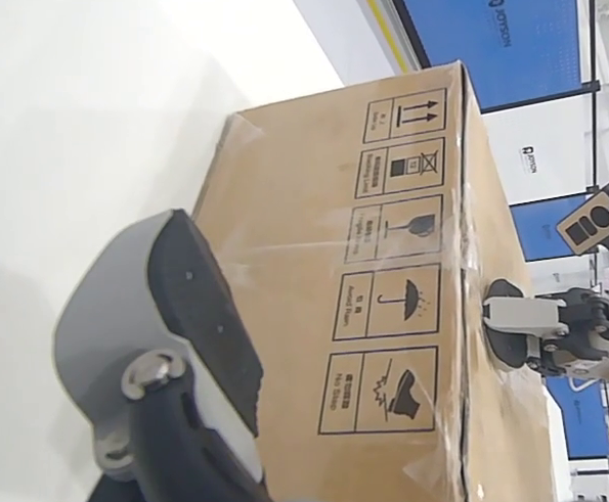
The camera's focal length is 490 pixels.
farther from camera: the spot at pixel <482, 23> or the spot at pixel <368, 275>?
the spot at pixel <482, 23>

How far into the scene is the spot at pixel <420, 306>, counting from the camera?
20.4 cm

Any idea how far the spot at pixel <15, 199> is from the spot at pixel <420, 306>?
17.0 cm

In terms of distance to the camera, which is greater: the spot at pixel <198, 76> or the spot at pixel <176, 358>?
the spot at pixel <198, 76>

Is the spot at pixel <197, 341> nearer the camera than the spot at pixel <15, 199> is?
yep

